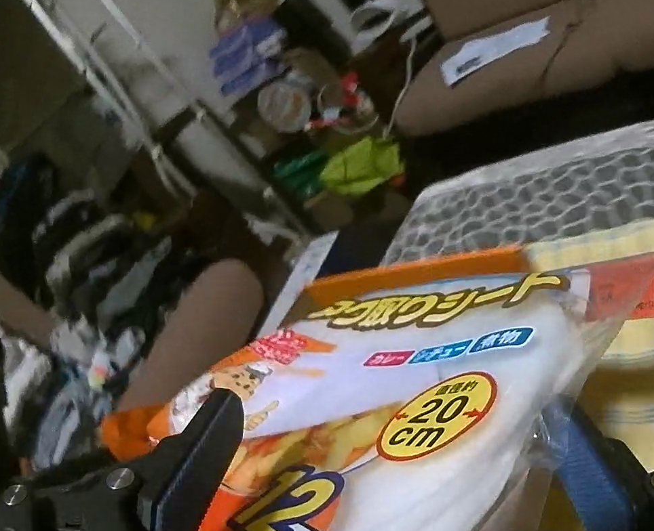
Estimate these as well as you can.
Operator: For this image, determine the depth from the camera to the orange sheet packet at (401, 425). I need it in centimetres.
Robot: It's 11.5 cm away.
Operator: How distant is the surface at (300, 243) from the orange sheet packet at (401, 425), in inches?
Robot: Looks like 45.4 in.
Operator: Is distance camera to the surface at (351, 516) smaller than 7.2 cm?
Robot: nope
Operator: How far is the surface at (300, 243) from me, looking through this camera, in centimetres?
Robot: Looks like 125.7 cm.
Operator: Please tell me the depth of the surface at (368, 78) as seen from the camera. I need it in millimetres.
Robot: Depth: 1093 mm.
